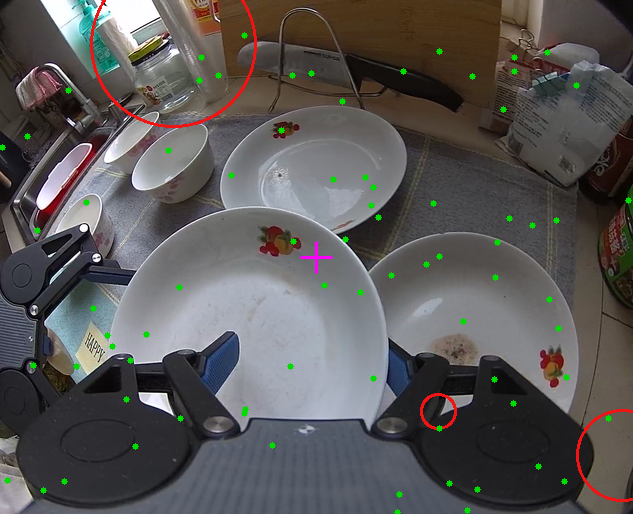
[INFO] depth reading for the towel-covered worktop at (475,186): 246mm.
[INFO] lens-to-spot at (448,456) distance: 42mm.
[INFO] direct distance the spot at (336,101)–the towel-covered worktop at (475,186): 218mm.
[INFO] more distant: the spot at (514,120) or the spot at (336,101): The spot at (336,101).
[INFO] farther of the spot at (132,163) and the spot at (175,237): The spot at (132,163).
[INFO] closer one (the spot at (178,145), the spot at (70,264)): The spot at (70,264).
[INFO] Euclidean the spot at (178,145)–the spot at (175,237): 242mm.
